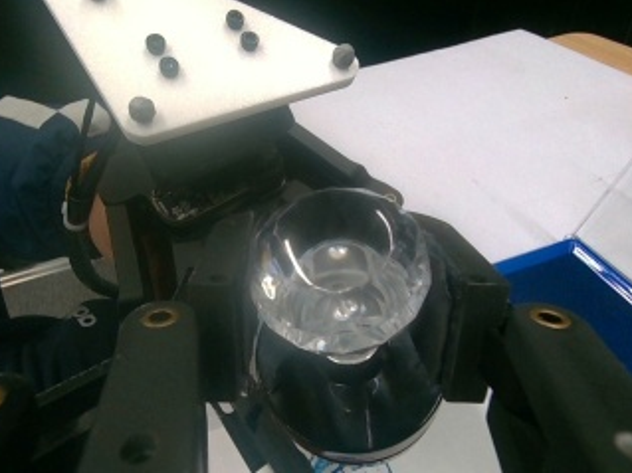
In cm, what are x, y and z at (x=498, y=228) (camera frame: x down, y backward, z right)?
(-0.5, -29.6, 12.2)

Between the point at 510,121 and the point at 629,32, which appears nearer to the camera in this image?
the point at 510,121

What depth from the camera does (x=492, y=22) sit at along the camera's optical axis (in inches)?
49.13

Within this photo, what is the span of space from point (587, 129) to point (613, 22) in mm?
1140

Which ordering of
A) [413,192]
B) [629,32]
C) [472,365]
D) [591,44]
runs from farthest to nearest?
[629,32], [591,44], [413,192], [472,365]

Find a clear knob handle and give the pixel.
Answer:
[335,268]

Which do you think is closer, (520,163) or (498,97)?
(520,163)

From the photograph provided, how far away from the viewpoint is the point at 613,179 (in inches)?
12.83

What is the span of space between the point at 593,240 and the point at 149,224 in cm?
27.2

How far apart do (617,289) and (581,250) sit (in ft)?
0.097

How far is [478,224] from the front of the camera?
0.301m

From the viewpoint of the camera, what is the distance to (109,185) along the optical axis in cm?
14.0

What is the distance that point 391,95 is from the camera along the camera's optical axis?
1.456ft

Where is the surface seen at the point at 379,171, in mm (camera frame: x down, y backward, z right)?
(-53, -353, 51)

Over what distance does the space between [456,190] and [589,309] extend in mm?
128

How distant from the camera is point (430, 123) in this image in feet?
1.315

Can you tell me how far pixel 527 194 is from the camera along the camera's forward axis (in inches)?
12.56

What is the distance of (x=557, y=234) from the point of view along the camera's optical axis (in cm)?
28.9
